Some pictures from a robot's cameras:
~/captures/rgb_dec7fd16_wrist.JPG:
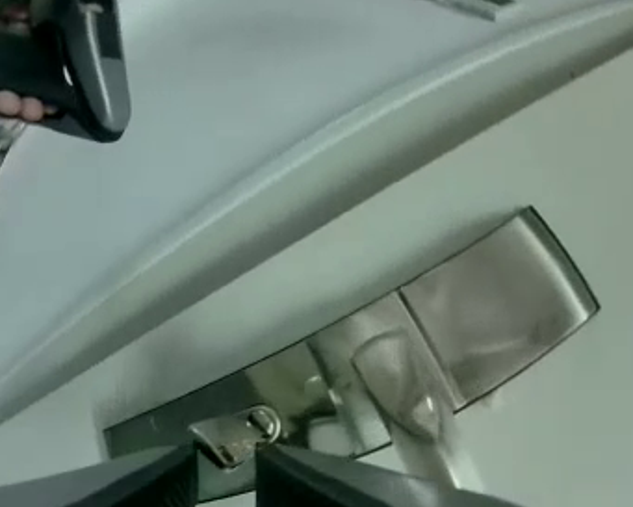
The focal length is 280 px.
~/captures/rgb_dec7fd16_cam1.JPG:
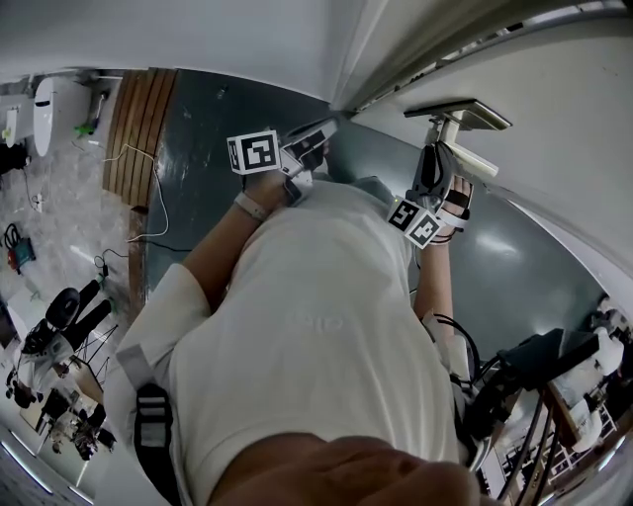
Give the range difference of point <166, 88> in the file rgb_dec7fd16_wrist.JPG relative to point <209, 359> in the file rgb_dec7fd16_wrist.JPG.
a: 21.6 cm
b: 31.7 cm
b
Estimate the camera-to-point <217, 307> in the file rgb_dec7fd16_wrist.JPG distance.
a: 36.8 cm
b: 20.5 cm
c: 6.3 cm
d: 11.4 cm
b
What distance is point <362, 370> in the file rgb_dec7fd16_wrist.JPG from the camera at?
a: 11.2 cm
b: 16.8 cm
b
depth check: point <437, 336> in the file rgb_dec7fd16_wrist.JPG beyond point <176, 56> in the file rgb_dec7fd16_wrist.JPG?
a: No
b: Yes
a
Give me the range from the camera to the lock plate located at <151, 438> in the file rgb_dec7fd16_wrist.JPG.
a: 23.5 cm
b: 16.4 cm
b
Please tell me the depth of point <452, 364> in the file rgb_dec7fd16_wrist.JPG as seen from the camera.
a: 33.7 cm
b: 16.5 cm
b
